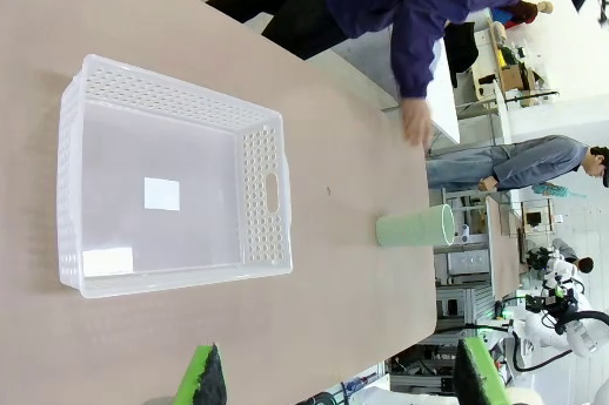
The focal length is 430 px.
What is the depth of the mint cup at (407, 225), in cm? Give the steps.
True span ≈ 16.7 cm
Edge pixels: (376, 225), (454, 225)
Span in the image = 454 - 376 = 78 px
Depth = focal length · true span / span in the image = 430 · 16.7 / 78 = 92.1 cm
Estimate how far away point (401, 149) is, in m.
1.075
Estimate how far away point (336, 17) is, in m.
1.028
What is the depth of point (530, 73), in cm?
344.2
